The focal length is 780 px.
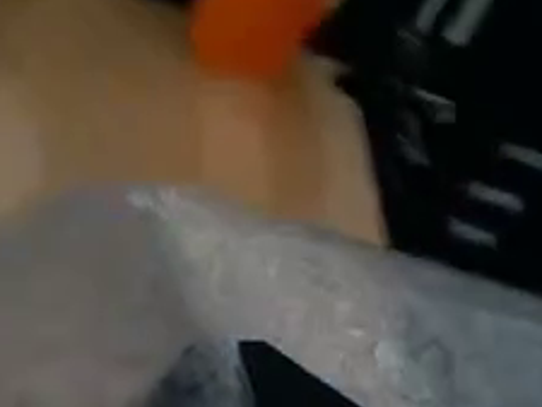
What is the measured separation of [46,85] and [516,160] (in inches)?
17.50

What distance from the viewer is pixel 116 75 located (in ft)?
1.668

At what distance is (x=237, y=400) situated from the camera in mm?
87

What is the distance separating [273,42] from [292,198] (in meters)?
0.126

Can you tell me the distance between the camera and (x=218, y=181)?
18.22 inches

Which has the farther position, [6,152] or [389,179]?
[389,179]

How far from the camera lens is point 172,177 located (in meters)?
0.448

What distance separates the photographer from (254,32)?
539 mm

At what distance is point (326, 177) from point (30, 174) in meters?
0.198

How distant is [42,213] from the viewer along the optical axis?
0.381m

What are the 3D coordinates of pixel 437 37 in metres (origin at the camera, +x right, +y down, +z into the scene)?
(0.139, -0.143, 0.709)

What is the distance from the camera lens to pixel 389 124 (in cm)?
61.1

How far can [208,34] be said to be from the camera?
0.553 metres

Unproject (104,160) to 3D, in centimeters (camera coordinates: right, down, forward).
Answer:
(-9.5, -2.4, 43.5)

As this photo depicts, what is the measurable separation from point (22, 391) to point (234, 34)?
31.8cm
